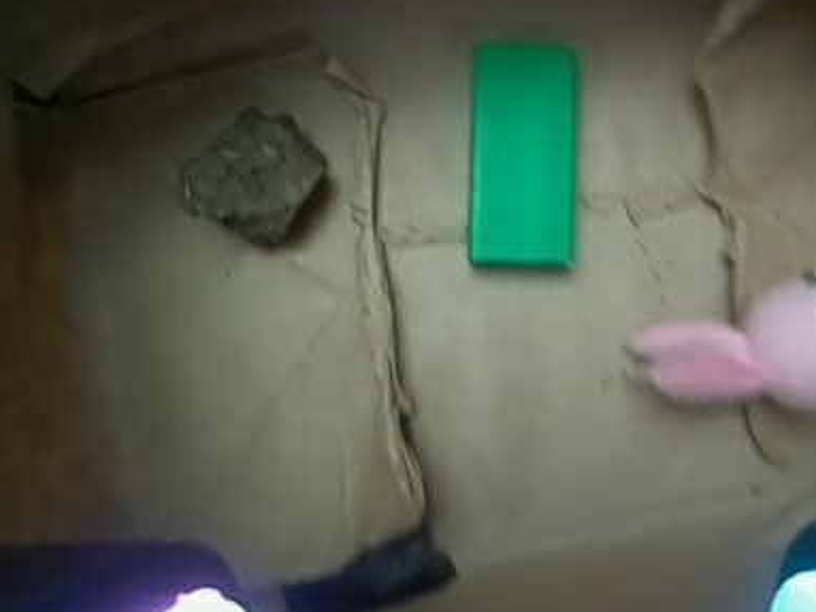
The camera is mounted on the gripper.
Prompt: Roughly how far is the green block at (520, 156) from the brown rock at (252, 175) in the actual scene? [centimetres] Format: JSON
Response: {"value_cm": 7.5}

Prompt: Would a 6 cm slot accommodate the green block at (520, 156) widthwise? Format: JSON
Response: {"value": true}

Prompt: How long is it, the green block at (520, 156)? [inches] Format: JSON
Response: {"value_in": 2.5}

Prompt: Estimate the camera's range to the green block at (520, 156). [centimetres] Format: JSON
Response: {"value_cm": 19.9}

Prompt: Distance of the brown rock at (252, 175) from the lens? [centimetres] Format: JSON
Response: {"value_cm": 19.5}

